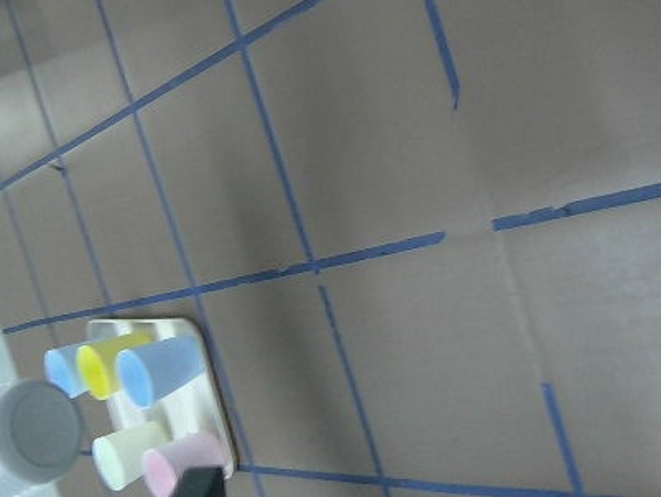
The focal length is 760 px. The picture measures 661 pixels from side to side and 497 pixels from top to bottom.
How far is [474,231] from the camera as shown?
2.067 feet

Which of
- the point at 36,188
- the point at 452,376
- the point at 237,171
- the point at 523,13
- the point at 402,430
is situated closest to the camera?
the point at 523,13

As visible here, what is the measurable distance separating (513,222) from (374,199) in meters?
0.150

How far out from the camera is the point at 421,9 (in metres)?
0.605

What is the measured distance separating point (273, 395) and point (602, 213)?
1.628 ft

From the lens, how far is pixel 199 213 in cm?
91.7

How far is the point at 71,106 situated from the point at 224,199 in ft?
1.110

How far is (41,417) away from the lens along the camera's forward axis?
550mm

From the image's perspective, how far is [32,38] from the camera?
1098 millimetres

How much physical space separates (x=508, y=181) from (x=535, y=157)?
1.29 inches

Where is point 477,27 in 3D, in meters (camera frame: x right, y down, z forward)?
(0.113, -0.170, 0.573)

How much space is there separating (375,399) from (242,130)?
0.311m

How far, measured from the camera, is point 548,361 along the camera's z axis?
0.613 meters

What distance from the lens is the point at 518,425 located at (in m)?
0.655

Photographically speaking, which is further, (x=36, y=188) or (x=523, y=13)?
(x=36, y=188)

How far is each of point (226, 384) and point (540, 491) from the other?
0.449 m

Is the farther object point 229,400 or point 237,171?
point 229,400

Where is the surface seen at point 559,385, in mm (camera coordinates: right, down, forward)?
(185, 111, 612)

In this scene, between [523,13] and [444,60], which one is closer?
[523,13]

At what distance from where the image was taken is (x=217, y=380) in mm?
994

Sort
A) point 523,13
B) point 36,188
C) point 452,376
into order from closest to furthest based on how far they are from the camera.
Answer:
point 523,13
point 452,376
point 36,188

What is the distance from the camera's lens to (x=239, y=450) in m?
1.003

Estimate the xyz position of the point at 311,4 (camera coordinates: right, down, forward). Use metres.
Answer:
(-0.017, -0.223, 0.692)
